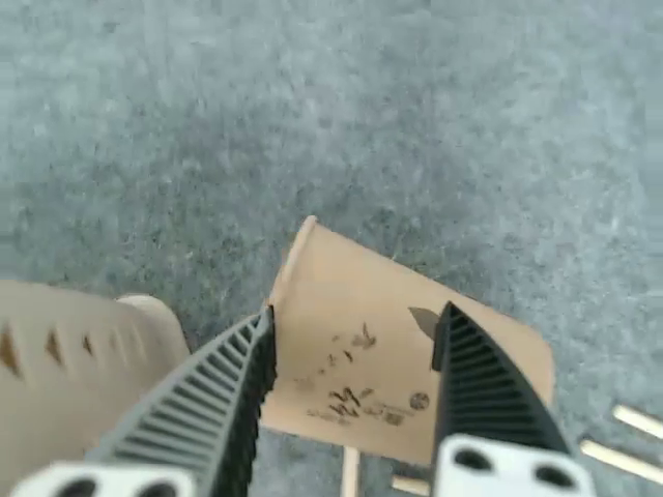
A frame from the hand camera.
### Tell me if point (467, 374) is beyond 20 cm from the camera. Yes or no?
No

### Say the depth of point (627, 419). Reply in plain English.
It's roughly 19.9 cm from the lens.

### Could you tell me how far apart point (574, 20) and point (627, 419) really are? Reply in plain English.
Straight line: 17.6 cm.

